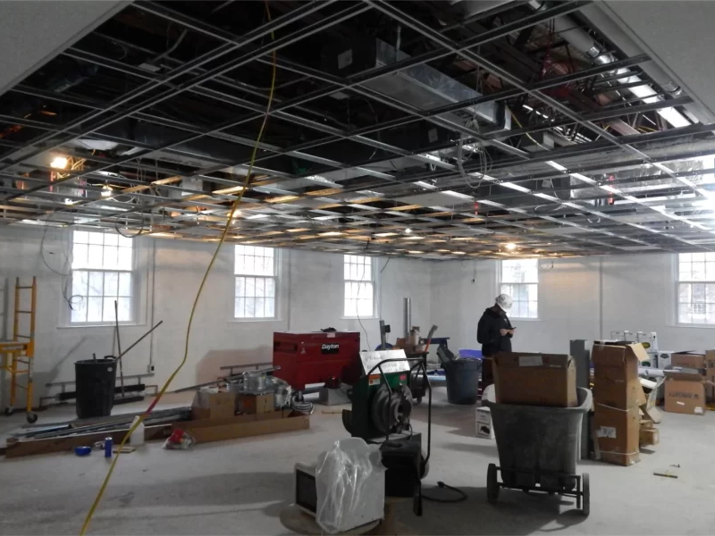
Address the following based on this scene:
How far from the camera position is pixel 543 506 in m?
3.96

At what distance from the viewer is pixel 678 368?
799cm

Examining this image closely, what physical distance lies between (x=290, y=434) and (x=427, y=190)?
3163mm

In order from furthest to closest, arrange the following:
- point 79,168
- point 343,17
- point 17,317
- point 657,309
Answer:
point 657,309
point 17,317
point 79,168
point 343,17

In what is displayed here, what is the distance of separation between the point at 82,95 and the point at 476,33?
215cm

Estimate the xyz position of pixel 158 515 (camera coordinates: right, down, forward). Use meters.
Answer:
(-1.36, 1.70, 3.74)

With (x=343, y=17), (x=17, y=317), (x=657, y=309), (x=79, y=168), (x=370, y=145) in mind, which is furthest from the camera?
(x=657, y=309)

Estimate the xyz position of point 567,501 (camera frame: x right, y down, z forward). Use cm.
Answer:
(157, 175, 406)

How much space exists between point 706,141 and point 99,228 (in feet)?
23.1

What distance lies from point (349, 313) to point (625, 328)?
17.0 ft

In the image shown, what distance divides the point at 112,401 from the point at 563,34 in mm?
6418

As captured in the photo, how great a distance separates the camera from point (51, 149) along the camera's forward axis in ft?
12.0

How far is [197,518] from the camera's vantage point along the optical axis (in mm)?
3702

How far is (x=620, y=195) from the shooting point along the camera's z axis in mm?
4754

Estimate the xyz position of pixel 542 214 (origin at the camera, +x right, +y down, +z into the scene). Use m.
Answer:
(2.02, -0.58, 5.94)

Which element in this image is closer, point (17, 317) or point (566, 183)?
point (566, 183)

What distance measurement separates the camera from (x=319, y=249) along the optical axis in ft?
33.1

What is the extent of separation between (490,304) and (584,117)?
895 cm

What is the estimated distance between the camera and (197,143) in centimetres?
377

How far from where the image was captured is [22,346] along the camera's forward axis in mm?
6549

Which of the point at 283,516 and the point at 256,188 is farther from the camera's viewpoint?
the point at 256,188

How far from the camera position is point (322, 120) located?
3.43 metres

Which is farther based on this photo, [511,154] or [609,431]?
[609,431]
